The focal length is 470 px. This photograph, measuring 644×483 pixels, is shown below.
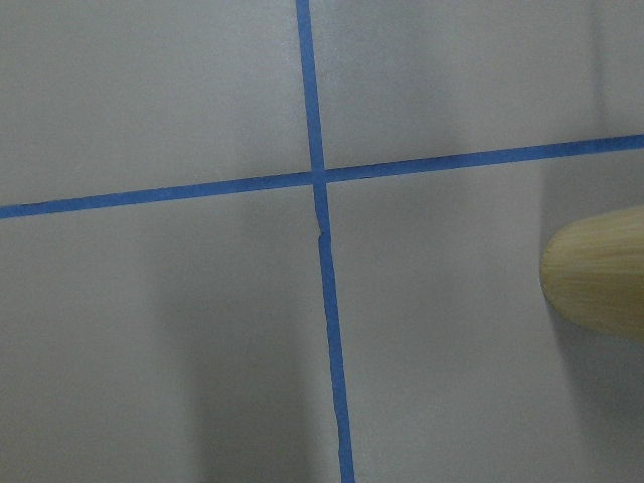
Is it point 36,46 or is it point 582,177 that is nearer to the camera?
point 582,177

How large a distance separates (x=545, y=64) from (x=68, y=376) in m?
0.44

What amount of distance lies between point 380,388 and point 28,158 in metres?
0.33

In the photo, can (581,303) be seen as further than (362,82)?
No

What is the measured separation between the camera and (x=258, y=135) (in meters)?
0.36

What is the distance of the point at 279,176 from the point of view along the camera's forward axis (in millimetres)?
359

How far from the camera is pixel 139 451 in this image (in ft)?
1.18

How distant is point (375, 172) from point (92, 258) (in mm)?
232

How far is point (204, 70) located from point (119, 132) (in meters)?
0.08

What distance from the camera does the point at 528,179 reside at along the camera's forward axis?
34.6 cm

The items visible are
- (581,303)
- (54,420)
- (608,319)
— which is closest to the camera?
(608,319)

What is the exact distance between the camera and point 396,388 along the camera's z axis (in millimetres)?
349

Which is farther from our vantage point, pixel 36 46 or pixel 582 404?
pixel 36 46

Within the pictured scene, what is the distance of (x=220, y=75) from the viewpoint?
364 millimetres

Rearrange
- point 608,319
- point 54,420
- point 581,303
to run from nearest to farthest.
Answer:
1. point 608,319
2. point 581,303
3. point 54,420

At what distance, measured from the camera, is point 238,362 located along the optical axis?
0.36 meters

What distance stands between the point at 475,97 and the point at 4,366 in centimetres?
42.5

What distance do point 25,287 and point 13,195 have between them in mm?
74

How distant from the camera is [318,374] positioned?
1.157 feet

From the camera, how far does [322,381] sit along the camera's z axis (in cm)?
35.2

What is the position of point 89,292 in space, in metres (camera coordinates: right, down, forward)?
(-0.185, 0.041, 0.367)

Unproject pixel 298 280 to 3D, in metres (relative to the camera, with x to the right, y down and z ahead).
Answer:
(-0.019, 0.031, 0.356)

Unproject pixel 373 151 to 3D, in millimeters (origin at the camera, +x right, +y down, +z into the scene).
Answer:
(39, -68, 355)
